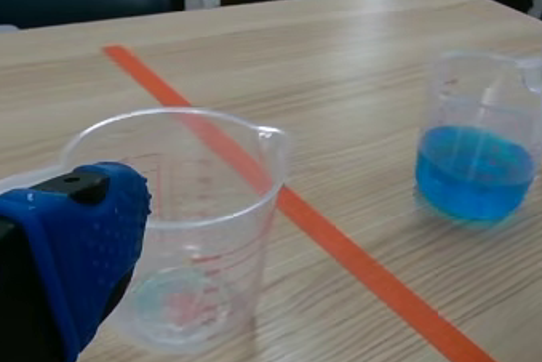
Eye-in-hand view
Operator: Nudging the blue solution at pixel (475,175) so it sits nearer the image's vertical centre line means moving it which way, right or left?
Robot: left
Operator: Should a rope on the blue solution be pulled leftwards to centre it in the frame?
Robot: yes
